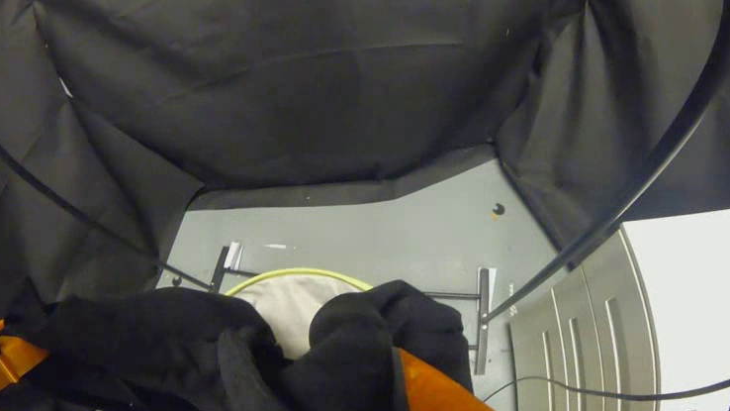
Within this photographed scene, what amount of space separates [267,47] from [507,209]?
37.83 inches

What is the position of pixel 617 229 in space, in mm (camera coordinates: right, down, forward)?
(335, 30, 323)

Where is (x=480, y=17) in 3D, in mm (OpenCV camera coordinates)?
(281, -542, 628)

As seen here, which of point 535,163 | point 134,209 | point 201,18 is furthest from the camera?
point 535,163

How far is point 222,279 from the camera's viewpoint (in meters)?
0.914

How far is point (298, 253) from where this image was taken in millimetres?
988

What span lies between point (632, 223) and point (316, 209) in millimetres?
927

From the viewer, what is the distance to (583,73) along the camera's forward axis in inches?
27.04

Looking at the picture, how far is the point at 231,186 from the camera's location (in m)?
1.067

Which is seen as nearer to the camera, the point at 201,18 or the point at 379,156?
the point at 201,18

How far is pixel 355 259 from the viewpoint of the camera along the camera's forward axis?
3.193ft

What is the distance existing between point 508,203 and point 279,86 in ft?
2.886

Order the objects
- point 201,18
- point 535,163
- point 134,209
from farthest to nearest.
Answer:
point 535,163 → point 134,209 → point 201,18

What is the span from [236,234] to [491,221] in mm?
875

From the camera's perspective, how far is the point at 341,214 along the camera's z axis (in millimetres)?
1067

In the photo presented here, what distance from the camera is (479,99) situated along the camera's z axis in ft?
2.978

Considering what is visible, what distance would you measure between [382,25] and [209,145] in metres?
0.630

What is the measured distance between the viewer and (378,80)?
0.781m

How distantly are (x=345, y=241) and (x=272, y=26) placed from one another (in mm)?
744

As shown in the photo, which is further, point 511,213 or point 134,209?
point 511,213

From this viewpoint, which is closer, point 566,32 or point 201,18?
point 201,18

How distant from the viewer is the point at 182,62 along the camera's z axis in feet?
2.086

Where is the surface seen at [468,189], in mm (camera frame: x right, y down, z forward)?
(375, -68, 1110)
